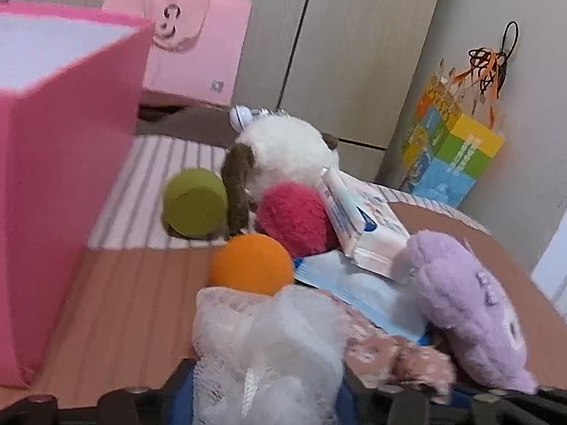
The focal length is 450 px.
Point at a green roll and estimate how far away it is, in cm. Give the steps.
Position in the image: (195, 198)
Opposite edges: (194, 167), (194, 238)
Apparent size = 238 − 167 = 71 px
Real size ≈ 4.1 cm
Distance = focal length × real size ÷ apparent size = 450 × 4.1 ÷ 71 = 26.0 cm
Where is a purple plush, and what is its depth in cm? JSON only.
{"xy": [457, 292], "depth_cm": 18.6}
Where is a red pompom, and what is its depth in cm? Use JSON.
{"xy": [291, 214], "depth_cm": 26.3}
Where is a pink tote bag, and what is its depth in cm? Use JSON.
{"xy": [199, 26], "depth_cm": 81.8}
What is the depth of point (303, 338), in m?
0.127
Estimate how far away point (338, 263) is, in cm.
23.4
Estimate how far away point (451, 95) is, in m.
0.764
